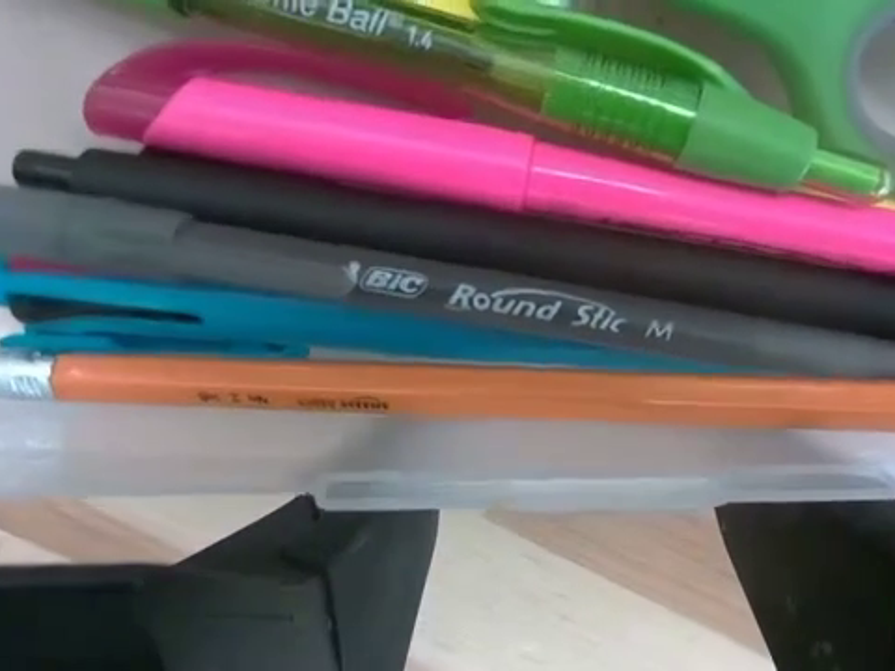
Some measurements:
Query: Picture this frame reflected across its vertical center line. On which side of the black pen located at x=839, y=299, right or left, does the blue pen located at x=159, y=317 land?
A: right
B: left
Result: A
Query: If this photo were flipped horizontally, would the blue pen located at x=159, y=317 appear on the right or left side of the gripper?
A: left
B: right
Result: B
